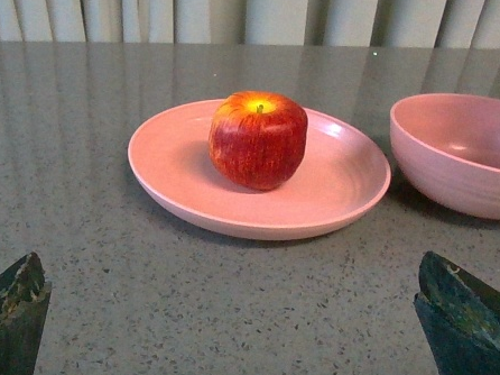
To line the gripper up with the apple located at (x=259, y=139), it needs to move 4.2 centimetres to the right.
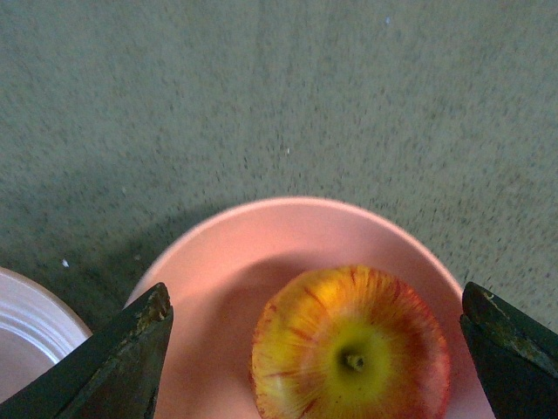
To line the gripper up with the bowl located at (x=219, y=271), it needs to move 3.4 centimetres to the left.
